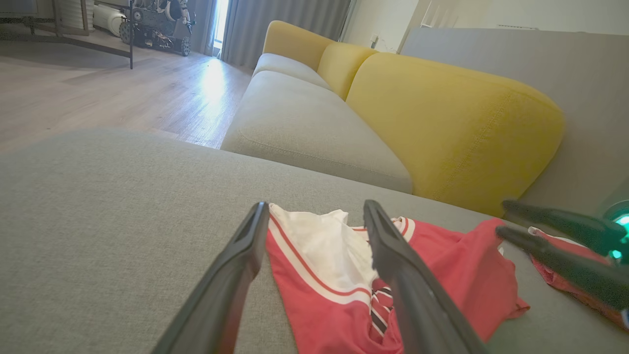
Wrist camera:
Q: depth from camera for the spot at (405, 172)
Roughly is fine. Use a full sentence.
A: The spot at (405, 172) is at a depth of 76 cm.
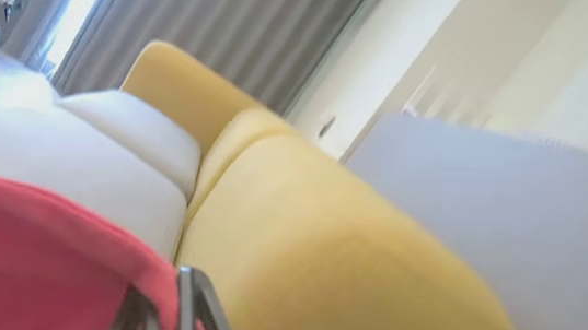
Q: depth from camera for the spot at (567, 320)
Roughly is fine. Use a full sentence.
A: The spot at (567, 320) is at a depth of 67 cm.
